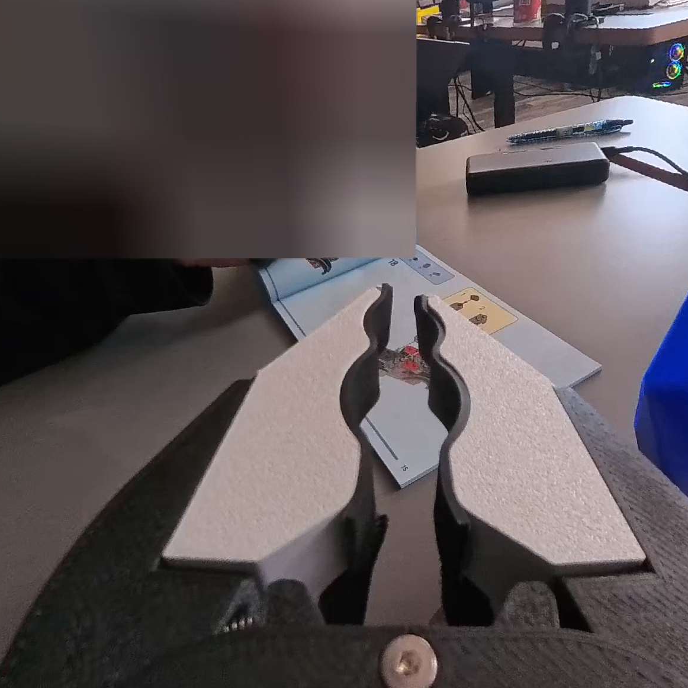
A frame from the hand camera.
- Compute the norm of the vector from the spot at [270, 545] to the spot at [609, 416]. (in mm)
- around 198 millimetres
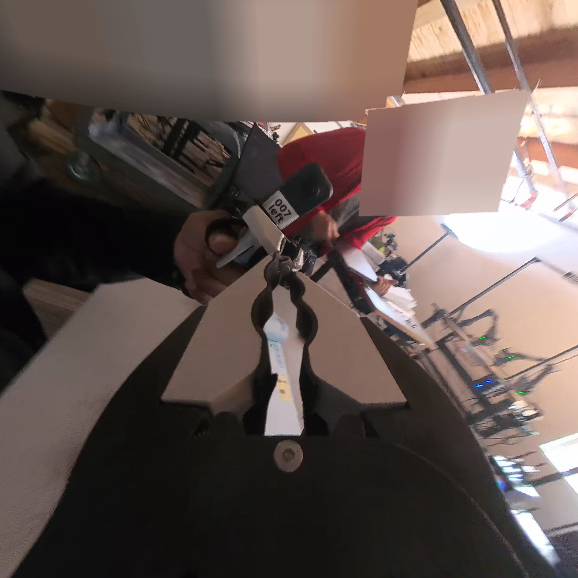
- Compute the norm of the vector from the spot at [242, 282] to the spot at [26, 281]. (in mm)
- around 355 millimetres
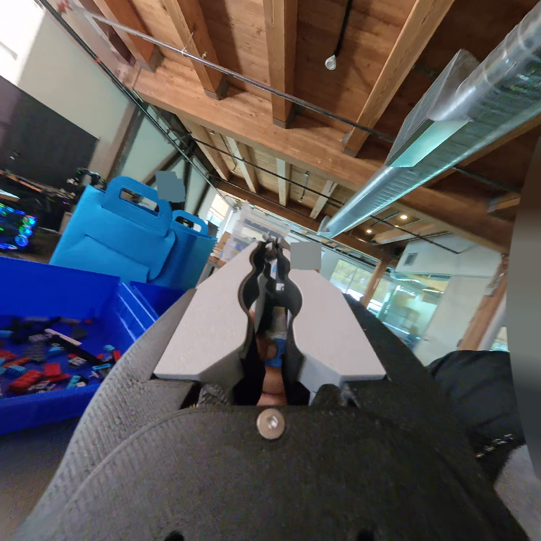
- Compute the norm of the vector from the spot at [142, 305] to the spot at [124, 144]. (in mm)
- around 5398 millimetres
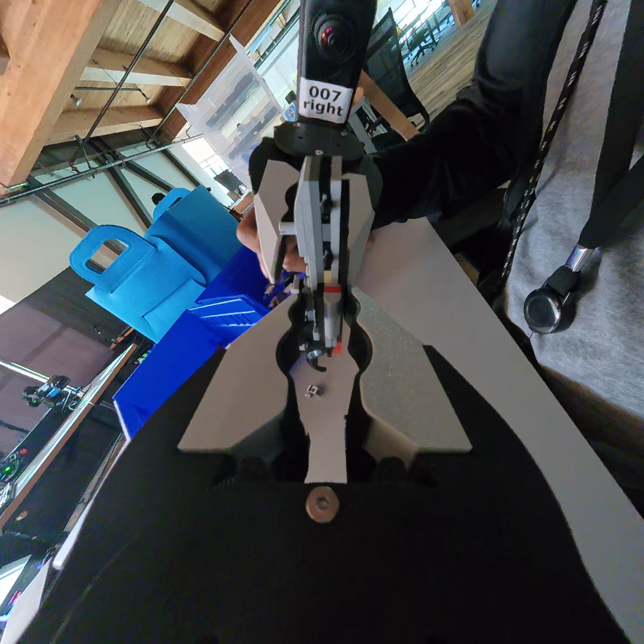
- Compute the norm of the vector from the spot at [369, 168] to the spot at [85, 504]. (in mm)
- around 3590 millimetres
